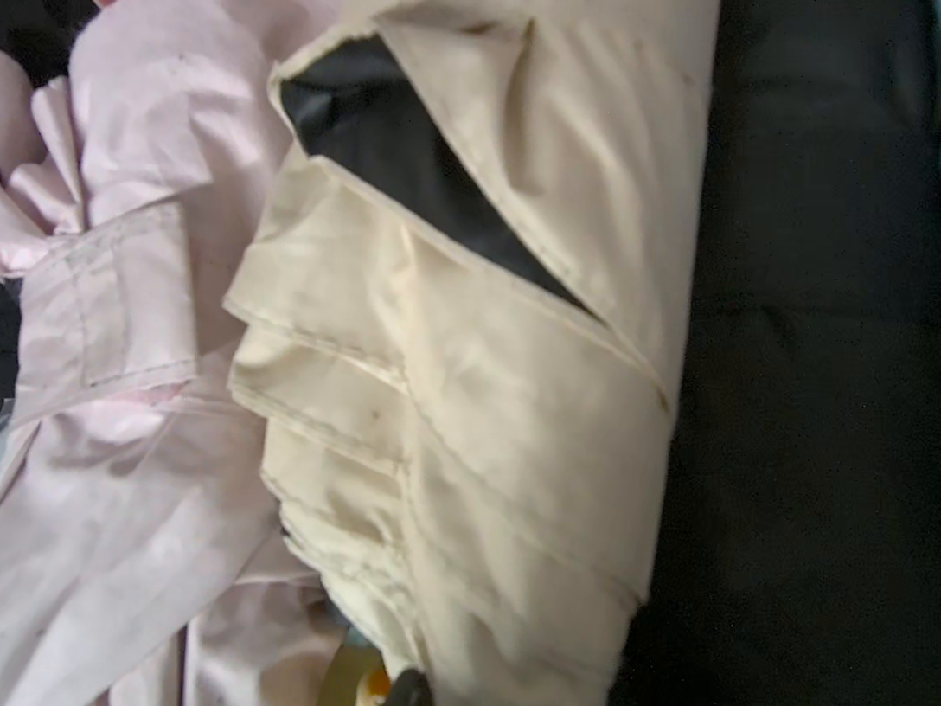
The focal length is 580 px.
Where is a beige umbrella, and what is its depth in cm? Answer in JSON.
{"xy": [479, 303], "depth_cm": 7.2}
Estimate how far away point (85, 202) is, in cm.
11.7
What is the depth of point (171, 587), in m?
0.104
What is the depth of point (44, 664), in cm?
9.9
